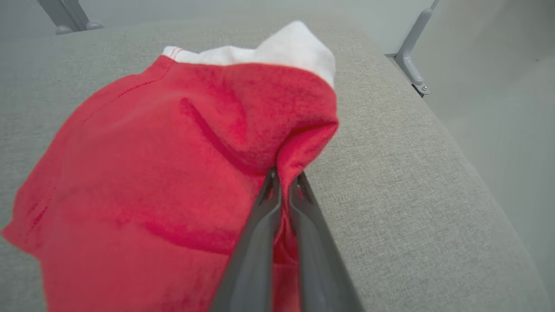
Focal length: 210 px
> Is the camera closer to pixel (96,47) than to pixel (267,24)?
Yep.
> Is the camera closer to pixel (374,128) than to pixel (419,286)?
Nope.
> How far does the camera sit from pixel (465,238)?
16.3 cm.
